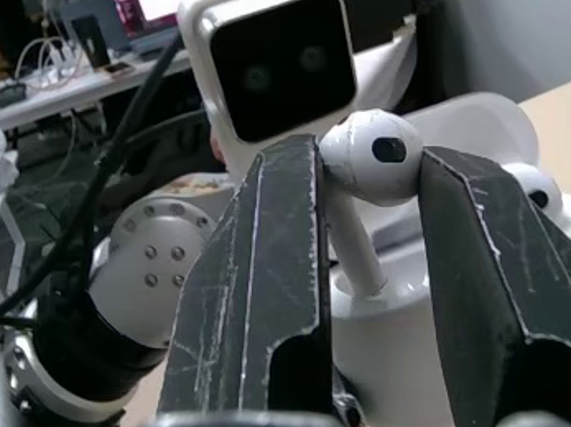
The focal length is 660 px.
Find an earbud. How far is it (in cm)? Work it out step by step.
Position in the image: (372, 153)
Endpoints: (364, 199), (375, 111)
Span in pixels = sqrt((375 - 364)**2 + (199 - 111)**2) = 89 px
True span ~ 1.4 cm
Depth = focal length * true span / span in pixels = 660 * 1.4 / 89 = 10.4 cm
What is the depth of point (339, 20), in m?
0.189
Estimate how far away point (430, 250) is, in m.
0.087
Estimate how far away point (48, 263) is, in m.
0.278
